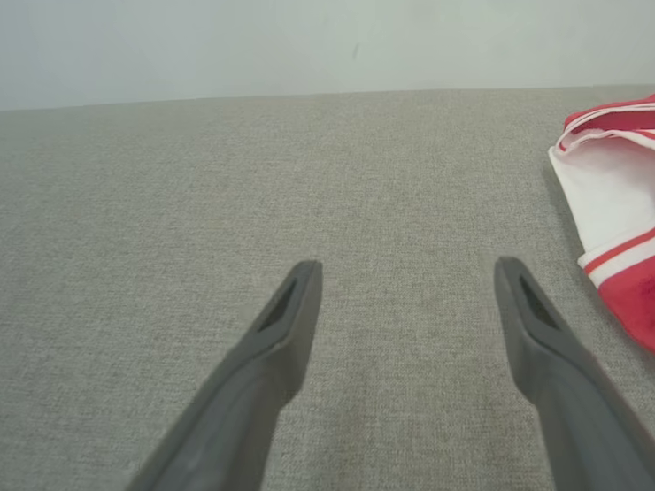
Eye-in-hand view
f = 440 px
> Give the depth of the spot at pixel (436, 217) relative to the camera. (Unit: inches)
8.8 inches.
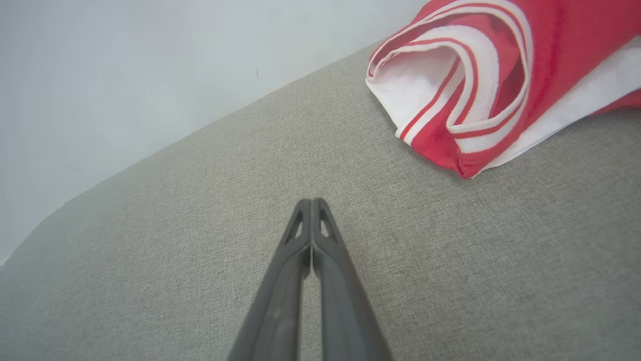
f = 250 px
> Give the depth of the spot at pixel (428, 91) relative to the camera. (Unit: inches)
6.7 inches.
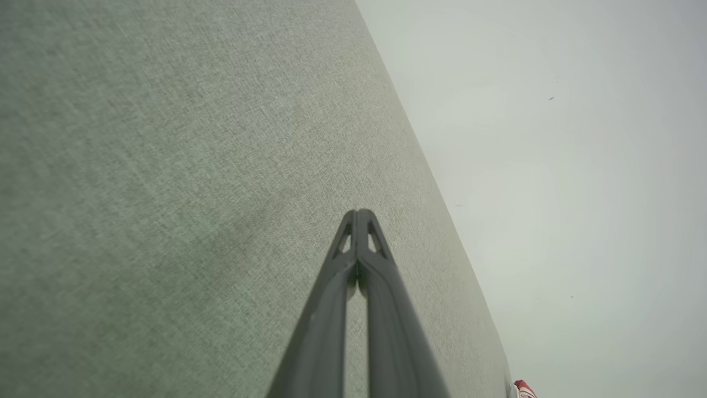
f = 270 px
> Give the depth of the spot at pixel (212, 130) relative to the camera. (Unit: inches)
5.1 inches.
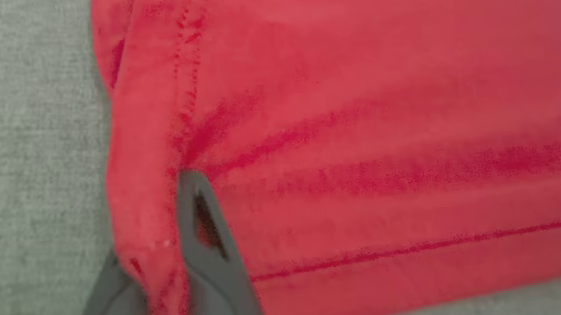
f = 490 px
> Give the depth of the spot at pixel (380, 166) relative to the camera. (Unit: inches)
4.7 inches.
